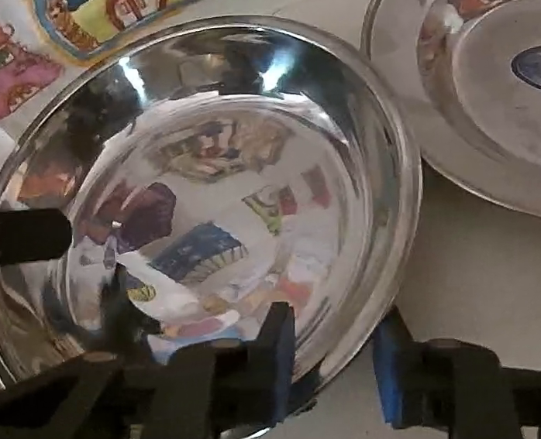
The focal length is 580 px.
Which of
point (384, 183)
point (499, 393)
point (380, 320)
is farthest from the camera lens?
point (384, 183)

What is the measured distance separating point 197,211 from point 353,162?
0.055 metres

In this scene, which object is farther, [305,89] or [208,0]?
[208,0]

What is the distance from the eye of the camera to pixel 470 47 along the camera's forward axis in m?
0.210

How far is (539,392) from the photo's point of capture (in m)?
0.083

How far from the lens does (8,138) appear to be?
26.7 cm

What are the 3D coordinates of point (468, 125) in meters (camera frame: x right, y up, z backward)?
(0.069, 0.033, -0.189)

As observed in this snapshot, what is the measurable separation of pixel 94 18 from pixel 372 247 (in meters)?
0.161

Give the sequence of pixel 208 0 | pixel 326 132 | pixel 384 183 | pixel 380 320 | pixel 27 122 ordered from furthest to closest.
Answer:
pixel 27 122
pixel 208 0
pixel 326 132
pixel 384 183
pixel 380 320

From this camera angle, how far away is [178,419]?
0.074 metres

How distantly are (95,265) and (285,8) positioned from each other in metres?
0.143

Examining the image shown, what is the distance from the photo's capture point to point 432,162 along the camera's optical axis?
0.556ft

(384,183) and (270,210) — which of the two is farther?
(270,210)

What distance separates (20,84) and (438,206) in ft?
0.631

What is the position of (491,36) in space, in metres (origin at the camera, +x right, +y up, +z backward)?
(0.087, 0.073, -0.210)

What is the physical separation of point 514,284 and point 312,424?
0.242ft

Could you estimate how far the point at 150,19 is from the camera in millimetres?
240

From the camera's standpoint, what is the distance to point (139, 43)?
0.197m

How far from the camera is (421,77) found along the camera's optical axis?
0.199 meters

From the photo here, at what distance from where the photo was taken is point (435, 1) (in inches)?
8.43

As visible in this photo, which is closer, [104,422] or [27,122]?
[104,422]

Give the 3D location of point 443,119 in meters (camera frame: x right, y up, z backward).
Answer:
(0.059, 0.034, -0.188)
